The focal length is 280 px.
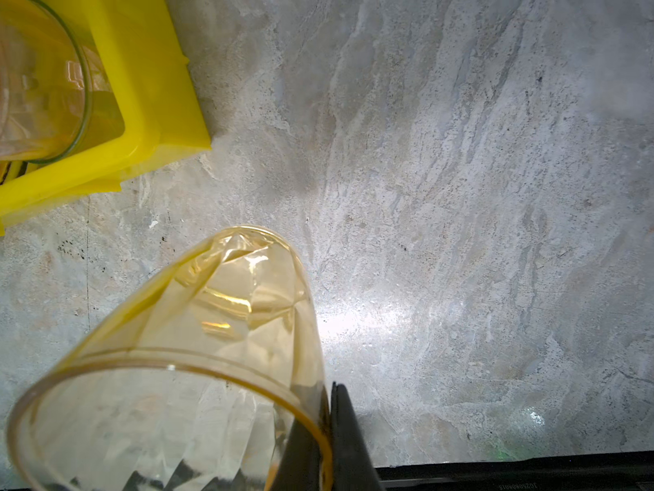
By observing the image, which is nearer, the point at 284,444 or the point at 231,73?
the point at 284,444

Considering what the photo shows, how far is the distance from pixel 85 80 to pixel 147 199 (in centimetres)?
13.1

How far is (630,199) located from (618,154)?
3.4 centimetres

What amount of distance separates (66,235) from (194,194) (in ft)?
0.513

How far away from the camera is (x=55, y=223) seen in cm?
28.5

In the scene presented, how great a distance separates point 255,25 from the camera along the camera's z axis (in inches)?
8.61

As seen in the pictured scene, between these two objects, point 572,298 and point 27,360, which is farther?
point 27,360

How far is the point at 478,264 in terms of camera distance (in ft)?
0.775

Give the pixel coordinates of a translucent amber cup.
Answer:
(196, 340)

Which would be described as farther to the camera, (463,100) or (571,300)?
(571,300)

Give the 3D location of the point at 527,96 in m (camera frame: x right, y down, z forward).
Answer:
(0.148, -0.104, 0.205)

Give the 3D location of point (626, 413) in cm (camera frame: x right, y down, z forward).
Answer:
(26.2, 13.8, 24.6)

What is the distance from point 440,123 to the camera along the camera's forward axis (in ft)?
0.711

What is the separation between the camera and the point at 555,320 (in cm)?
23.7

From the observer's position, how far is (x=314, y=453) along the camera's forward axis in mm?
65

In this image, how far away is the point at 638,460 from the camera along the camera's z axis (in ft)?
0.831

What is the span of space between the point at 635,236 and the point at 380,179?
0.199m

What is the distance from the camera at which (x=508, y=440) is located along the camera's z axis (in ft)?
0.877
